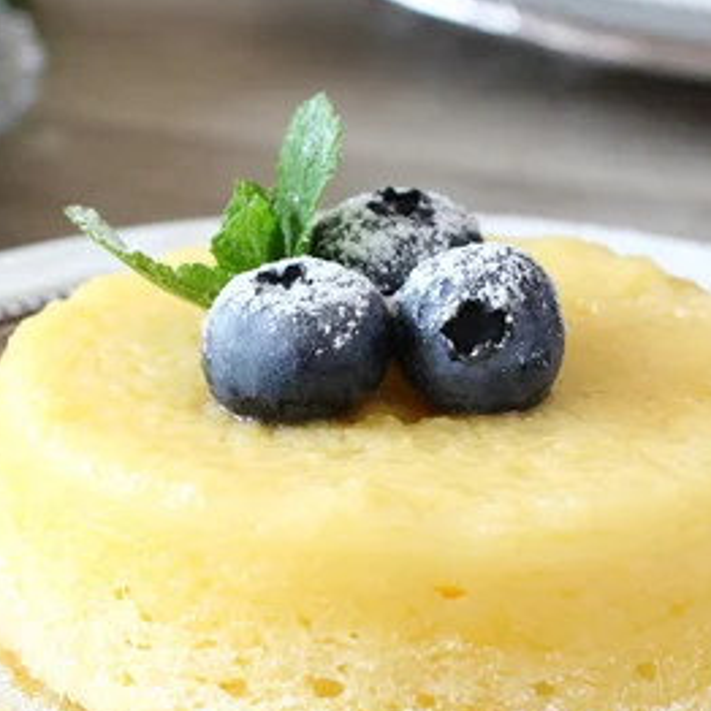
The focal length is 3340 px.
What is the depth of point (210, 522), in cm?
27.4
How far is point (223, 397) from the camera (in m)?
0.285
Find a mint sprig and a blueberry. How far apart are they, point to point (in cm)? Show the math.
Mint sprig: at (245, 213), depth ≈ 29.5 cm
Blueberry: at (297, 340), depth ≈ 27.7 cm
Difference across the image ≈ 1.2 cm
Depth difference = 29.5 − 27.7 = 1.8 cm
Distance = √(difference across the image² + depth difference²) = √(1.2² + 1.8²) = 2.2 cm
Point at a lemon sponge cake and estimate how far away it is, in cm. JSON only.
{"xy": [408, 535], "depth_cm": 27.0}
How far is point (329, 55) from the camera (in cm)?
47.6
